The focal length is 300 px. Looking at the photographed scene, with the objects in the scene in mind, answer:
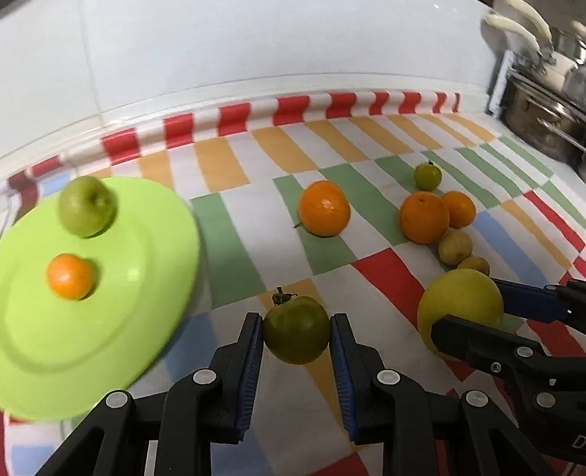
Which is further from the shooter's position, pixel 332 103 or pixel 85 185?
pixel 332 103

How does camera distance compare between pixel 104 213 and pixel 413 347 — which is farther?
pixel 104 213

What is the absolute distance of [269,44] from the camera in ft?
0.986

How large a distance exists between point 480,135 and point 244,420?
0.517m

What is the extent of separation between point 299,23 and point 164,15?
16.0 centimetres

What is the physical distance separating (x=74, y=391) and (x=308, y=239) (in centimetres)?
19.0

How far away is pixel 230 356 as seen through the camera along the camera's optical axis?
0.091 metres

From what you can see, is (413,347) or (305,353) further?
(413,347)

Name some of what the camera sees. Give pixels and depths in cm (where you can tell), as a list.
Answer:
- lime green plate (34,353)
- dark green tomato (296,329): 10.9 cm
- green apple (86,206): 18.5 cm
- small orange (70,277): 15.1 cm

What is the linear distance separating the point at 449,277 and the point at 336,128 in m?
0.278

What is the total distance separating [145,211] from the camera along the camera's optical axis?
21.9 cm

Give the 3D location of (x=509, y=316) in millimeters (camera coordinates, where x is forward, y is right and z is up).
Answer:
(175, 163, -58)

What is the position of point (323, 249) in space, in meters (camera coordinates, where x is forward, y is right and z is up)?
(0.216, 0.022, -0.008)

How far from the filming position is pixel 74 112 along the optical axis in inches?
9.65

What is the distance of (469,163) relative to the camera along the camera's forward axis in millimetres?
335

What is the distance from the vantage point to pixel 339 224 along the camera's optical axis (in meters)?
0.210

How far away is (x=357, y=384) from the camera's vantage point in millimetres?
76

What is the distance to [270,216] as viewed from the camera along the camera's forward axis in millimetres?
238
